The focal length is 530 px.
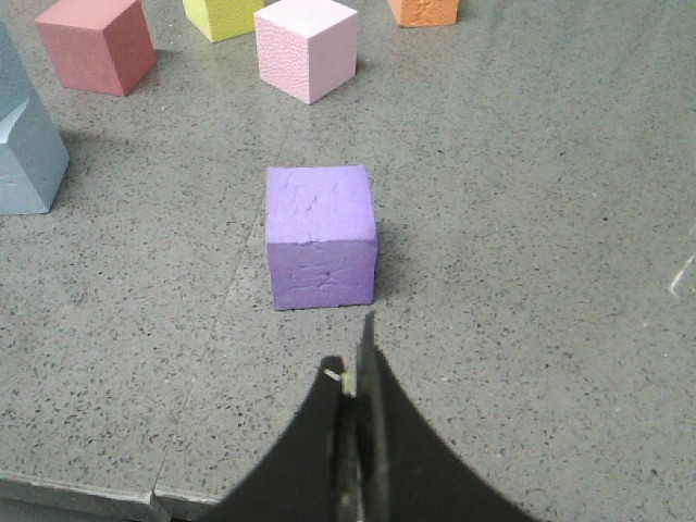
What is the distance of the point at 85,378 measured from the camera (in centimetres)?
28.5

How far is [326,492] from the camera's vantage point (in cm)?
6.8

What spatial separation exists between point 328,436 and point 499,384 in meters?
0.226

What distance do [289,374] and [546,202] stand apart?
220 mm

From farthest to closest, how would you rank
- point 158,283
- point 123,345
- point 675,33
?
1. point 675,33
2. point 158,283
3. point 123,345

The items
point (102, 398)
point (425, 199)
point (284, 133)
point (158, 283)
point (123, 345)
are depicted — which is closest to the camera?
point (102, 398)

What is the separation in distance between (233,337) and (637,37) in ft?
1.660

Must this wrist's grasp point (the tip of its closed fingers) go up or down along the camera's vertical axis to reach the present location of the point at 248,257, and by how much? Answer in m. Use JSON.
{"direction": "up", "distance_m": 0.026}

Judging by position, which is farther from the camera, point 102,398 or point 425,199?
point 425,199

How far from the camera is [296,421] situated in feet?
0.282

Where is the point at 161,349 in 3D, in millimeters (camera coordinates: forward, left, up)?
(298, 101, -56)

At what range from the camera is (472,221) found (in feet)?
1.204

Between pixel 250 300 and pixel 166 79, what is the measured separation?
262mm

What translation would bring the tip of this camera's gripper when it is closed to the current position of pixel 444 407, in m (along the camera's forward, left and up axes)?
(0.161, -0.048, -0.050)

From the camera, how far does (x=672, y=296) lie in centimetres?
32.7

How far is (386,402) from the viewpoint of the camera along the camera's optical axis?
91 millimetres

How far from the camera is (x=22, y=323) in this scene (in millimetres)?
308

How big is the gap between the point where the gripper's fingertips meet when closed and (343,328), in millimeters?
192

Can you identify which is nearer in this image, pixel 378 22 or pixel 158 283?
pixel 158 283

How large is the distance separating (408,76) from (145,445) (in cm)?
37.3

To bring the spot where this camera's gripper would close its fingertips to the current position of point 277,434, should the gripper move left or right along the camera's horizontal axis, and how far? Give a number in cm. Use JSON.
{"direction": "left", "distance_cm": 3.6}

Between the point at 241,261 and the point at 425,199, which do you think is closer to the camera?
the point at 241,261

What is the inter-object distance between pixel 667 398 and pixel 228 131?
348mm

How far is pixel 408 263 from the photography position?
0.341m

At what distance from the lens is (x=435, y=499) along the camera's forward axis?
6.5cm

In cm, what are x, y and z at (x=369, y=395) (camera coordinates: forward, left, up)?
(9.3, -0.4, -2.5)

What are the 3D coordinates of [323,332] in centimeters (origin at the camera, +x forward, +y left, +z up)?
(30.6, 1.2, -4.8)
